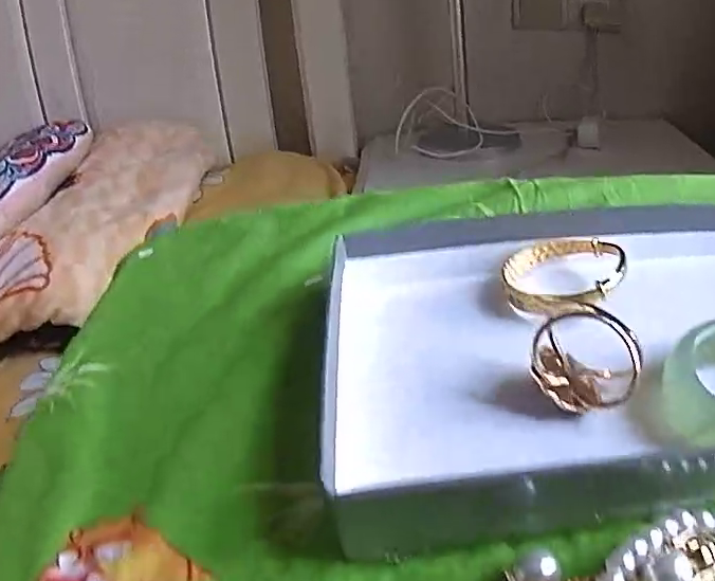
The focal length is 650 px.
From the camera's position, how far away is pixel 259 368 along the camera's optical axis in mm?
281

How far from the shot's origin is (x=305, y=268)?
1.164ft

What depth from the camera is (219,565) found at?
19.2cm

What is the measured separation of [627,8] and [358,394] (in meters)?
0.953

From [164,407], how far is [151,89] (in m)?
0.869

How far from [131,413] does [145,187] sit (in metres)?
0.636

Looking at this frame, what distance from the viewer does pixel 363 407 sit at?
0.243 metres

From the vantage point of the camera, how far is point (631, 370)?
0.770 ft

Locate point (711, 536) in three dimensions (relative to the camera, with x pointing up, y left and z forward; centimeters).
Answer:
(-6.8, -10.1, 15.7)

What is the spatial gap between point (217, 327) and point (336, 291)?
0.258ft

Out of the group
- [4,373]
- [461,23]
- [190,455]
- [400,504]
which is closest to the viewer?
[400,504]

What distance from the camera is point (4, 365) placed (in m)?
0.697

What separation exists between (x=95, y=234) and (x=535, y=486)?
68.8 cm

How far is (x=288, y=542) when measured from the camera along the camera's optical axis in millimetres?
196

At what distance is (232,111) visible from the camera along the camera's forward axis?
40.41 inches

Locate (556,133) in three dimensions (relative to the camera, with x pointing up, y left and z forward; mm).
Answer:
(250, -290, 953)

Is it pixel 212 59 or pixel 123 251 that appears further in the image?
pixel 212 59

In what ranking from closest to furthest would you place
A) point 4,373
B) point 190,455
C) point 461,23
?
point 190,455 < point 4,373 < point 461,23

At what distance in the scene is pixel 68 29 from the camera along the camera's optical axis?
0.951 meters

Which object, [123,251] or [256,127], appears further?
[256,127]

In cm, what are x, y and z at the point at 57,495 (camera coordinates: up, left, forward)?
(-7.3, 12.6, 23.7)

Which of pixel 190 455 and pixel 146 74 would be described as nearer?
pixel 190 455

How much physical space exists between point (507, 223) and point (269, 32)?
79.1cm
